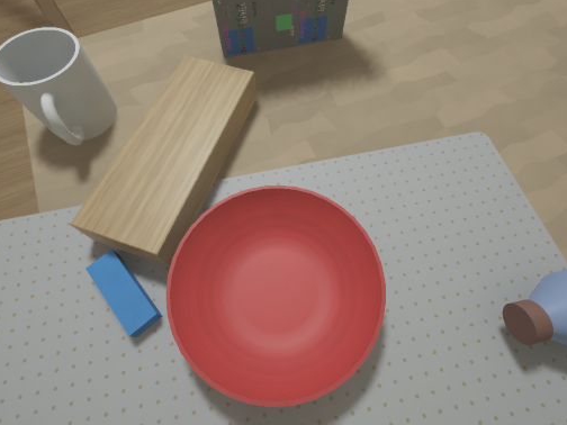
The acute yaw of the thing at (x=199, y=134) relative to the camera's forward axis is 19 degrees.
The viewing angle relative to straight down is 25 degrees.
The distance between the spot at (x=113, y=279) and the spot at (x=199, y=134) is 0.149 m.
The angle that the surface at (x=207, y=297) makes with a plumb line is 54 degrees.
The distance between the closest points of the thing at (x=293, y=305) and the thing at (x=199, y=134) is 0.014 m.
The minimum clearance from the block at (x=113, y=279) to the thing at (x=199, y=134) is 0.004 m.
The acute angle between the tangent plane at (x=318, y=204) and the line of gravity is 32 degrees.
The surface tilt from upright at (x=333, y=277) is 60 degrees.
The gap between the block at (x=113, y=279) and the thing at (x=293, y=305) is 0.025 m.
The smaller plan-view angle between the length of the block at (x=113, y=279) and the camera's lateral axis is 48 degrees.
